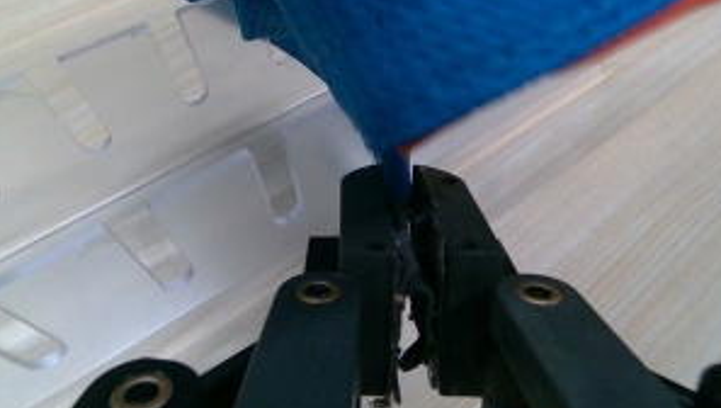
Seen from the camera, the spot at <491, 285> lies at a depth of 79 millimetres.
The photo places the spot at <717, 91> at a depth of 248 millimetres.
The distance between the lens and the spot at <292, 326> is 66 millimetres.
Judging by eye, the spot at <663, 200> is 212 millimetres from the camera.
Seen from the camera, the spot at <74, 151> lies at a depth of 178 millimetres.
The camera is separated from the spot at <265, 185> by 152 millimetres.
